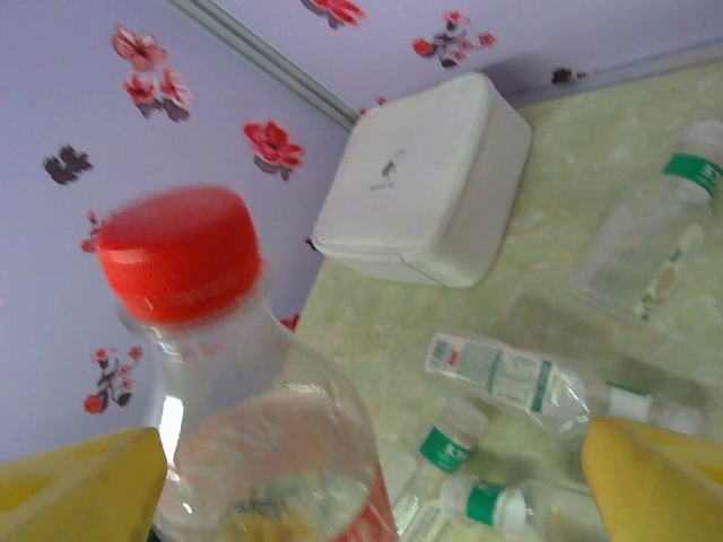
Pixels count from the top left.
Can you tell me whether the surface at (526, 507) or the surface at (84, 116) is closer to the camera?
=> surface at (526, 507)
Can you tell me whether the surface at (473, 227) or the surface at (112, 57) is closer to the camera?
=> surface at (473, 227)
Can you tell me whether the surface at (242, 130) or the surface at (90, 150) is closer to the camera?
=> surface at (90, 150)
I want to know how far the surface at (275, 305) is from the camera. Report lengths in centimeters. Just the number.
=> 80.3
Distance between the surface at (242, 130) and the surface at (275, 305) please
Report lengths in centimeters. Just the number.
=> 30.9
